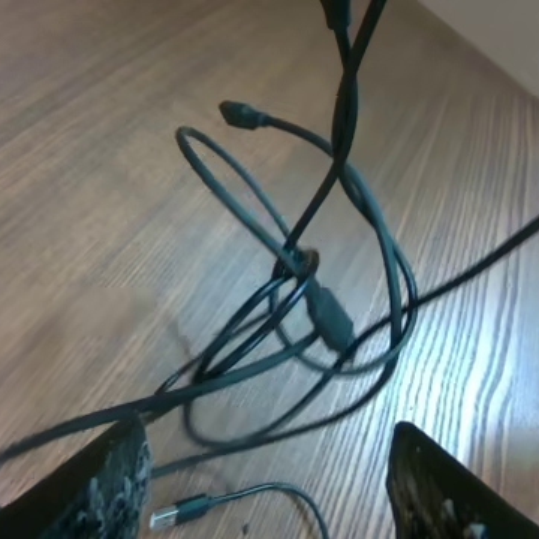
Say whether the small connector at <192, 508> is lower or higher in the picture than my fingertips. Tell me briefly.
The small connector at <192, 508> is lower in the picture.

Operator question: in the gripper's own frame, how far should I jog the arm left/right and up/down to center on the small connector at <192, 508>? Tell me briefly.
Go 4.3 centimeters left and 15.4 centimeters down.

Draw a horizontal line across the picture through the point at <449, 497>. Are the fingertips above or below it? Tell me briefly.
In the picture, the fingertips are above the point at <449, 497>.

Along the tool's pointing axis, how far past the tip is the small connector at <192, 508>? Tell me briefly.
Still 10.4 centimeters.

